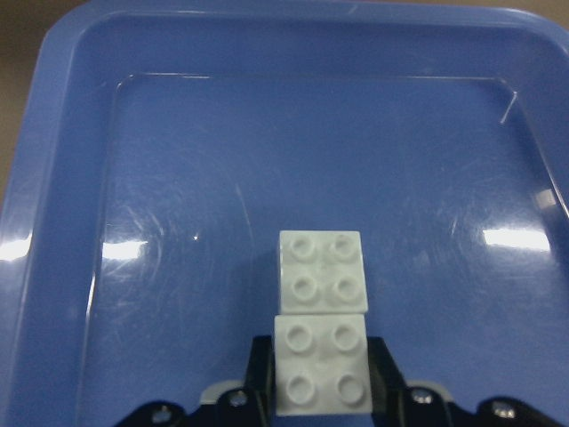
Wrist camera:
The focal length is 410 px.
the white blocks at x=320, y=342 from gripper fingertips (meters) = 0.022
